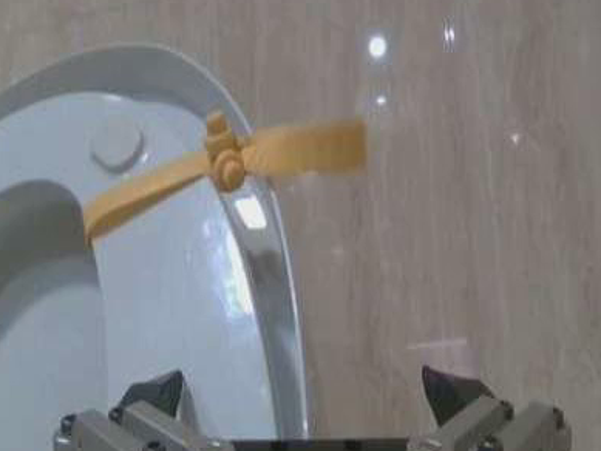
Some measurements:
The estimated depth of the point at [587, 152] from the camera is 49.0 centimetres.
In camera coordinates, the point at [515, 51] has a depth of 52.7 centimetres.
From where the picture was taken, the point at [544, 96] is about 51.0 centimetres away.
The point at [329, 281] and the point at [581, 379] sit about 23.6 centimetres from each other.
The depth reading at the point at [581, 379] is 44.8 centimetres.
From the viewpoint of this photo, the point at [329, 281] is 51.4 centimetres away.
